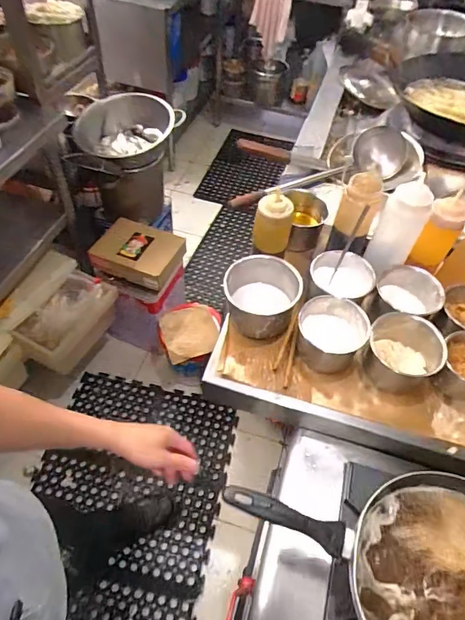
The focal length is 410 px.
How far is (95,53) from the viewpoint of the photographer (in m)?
1.244

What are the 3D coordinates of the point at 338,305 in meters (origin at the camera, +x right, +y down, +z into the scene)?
(0.193, -0.009, 0.750)

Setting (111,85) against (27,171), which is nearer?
(27,171)

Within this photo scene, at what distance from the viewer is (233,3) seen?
2.093 meters

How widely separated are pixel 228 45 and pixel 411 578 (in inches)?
103.86

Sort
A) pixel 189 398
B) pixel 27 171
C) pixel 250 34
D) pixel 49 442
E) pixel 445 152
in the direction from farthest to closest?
1. pixel 250 34
2. pixel 189 398
3. pixel 27 171
4. pixel 445 152
5. pixel 49 442

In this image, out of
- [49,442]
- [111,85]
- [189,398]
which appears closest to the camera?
[49,442]

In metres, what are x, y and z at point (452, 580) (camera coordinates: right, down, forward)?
(0.300, 0.369, 0.562)

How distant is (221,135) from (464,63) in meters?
1.618

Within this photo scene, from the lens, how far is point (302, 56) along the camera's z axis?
2.348 m

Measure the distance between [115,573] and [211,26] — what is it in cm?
255.1

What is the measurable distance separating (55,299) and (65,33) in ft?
2.567

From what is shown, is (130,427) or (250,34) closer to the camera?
(130,427)

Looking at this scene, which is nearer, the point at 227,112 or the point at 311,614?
the point at 311,614

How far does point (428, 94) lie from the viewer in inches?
45.35

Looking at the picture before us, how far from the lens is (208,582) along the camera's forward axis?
120.1 cm

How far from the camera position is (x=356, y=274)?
30.84 inches

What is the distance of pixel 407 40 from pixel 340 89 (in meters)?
0.332

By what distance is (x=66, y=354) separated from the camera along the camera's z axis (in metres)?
1.467

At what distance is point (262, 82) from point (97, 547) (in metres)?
2.409

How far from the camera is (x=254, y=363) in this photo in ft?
2.466

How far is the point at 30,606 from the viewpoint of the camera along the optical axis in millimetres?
467

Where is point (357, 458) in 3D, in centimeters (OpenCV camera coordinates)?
(22.3, 26.5, 73.6)
